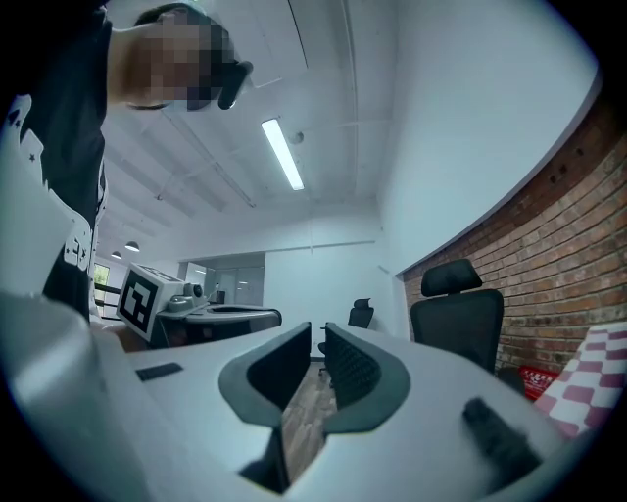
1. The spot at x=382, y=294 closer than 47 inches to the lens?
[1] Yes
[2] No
2
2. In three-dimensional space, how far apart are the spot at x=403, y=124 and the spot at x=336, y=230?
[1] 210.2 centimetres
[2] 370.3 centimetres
1
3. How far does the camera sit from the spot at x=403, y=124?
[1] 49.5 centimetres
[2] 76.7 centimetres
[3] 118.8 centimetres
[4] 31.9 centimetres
3
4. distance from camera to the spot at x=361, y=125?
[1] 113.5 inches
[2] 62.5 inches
2
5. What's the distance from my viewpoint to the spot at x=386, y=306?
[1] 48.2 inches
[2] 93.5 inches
2
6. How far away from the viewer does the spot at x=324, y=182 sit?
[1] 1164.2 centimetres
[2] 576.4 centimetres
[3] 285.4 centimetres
3
